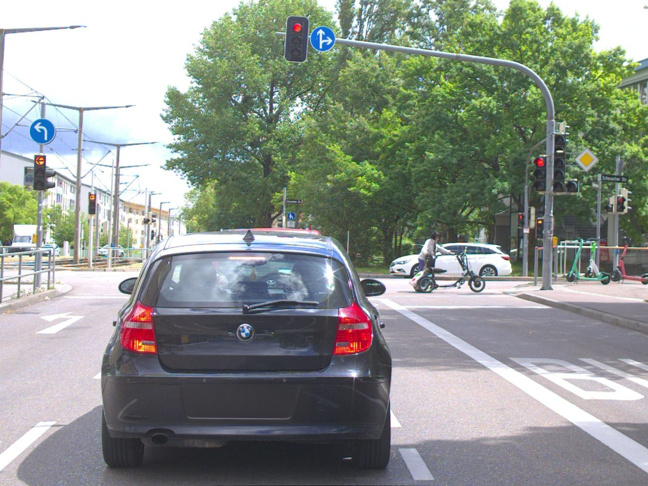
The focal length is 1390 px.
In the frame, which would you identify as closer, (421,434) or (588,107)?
(421,434)

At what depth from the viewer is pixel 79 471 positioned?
8327 mm

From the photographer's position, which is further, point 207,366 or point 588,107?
point 588,107

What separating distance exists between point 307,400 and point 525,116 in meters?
54.7

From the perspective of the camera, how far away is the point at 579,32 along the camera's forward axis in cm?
6280

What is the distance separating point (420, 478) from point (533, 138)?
55350 mm

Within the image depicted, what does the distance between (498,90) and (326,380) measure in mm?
54536

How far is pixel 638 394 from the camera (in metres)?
12.7

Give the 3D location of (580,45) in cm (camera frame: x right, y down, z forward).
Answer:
(1097, -838, 5938)

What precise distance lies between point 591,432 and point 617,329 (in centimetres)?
1114

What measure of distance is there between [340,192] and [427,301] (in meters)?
42.3

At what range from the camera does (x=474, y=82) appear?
65328 millimetres

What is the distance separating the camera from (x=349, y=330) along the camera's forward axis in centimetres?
777

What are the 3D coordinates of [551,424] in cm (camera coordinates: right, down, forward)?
(173, 137, 1057)

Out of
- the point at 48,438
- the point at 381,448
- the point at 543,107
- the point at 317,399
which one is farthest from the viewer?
the point at 543,107

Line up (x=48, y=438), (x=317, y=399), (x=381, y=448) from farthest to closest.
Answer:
(x=48, y=438) → (x=381, y=448) → (x=317, y=399)

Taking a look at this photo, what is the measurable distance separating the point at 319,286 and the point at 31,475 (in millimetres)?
2228

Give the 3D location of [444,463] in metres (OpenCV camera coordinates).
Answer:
(0.76, 1.37, 8.73)

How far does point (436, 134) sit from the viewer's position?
204 feet

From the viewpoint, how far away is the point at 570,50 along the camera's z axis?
201 feet

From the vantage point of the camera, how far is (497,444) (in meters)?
9.57

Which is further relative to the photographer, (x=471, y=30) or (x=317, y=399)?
(x=471, y=30)

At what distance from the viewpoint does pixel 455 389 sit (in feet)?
42.3
